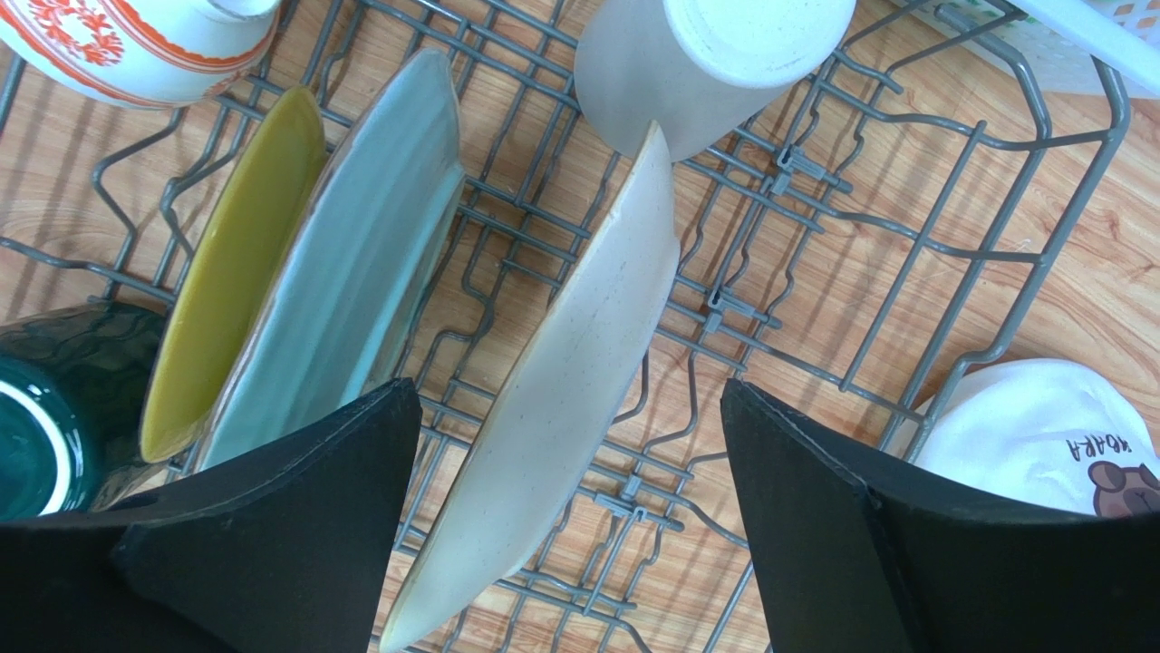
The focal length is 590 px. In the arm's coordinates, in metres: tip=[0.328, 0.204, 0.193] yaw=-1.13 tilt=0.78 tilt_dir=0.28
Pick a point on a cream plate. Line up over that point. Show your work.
Cream plate: at (572, 368)
Going straight down, the gripper lands at: (527, 321)
Error right in the image ≈ -0.001 m
Error up in the image ≈ 0.009 m (measured parallel to the ground, though from here the point appears below the landing spot)
Image right, in the arm's axes = (cos(yaw), sin(yaw)) = (cos(-1.13), sin(-1.13)) = (0.427, -0.904)
Image up, in the arm's axes = (-sin(yaw), cos(yaw)) = (0.904, 0.427)
Move = error right · image right + error up · image up = -0.001 · (0.427, -0.904) + 0.009 · (0.904, 0.427) = (0.008, 0.005) m
New position = tip + move = (0.328, 0.204) + (0.008, 0.005) = (0.336, 0.209) m
Length of the move = √(0.008² + 0.005²) = 0.009 m
Lined up before moving (within 0.02 m)? 0.009 < 0.02, so yes
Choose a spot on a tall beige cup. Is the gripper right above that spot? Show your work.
Tall beige cup: at (709, 61)
Going straight down, the gripper lands at: (527, 321)
Error right in the image ≈ 0.046 m
Error up in the image ≈ 0.091 m
Image right, in the arm's axes = (cos(yaw), sin(yaw)) = (cos(-1.13), sin(-1.13)) = (0.427, -0.904)
Image up, in the arm's axes = (-sin(yaw), cos(yaw)) = (0.904, 0.427)
Move = error right · image right + error up · image up = 0.046 · (0.427, -0.904) + 0.091 · (0.904, 0.427) = (0.102, -0.003) m
New position = tip + move = (0.328, 0.204) + (0.102, -0.003) = (0.430, 0.201) m
Length of the move = √(0.102² + (-0.003)²) = 0.102 m
Lined up (within 0.02 m)? 0.102 ≥ 0.02, so no
